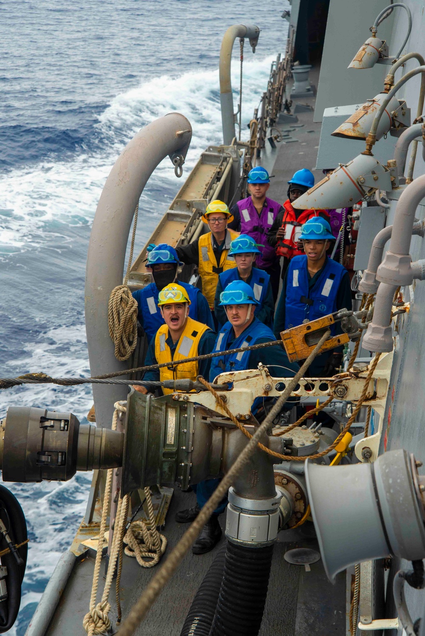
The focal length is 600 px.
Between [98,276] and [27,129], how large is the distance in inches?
740

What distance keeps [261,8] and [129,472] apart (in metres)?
57.6

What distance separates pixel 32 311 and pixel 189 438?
33.7ft

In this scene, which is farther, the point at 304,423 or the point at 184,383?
the point at 304,423

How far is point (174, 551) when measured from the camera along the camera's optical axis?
1.05 metres

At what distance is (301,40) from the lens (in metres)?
15.9

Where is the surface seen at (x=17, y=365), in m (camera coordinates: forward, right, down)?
(9.84, -3.19, 0.78)

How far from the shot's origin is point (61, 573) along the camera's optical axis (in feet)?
11.6

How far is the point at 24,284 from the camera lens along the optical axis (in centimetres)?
1289

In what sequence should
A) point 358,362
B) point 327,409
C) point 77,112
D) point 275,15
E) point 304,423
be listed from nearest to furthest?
point 358,362 → point 327,409 → point 304,423 → point 77,112 → point 275,15

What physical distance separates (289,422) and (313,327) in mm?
1925

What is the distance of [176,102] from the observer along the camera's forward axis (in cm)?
2648

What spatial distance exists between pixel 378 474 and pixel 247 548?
1.32 m

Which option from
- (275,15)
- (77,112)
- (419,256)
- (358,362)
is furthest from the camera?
(275,15)

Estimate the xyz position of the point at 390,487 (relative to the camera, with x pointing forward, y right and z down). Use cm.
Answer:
(117, 35, 33)

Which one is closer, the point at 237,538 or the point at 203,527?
the point at 237,538

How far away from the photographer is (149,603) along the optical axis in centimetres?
99

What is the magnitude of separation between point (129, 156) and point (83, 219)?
12486 mm

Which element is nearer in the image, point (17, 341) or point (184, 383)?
point (184, 383)

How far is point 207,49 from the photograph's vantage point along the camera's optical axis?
36562mm

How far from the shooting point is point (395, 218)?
1598 millimetres

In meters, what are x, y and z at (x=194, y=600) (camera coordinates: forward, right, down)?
(2.82, -0.08, 1.33)

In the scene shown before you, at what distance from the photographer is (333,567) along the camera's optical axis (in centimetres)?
119
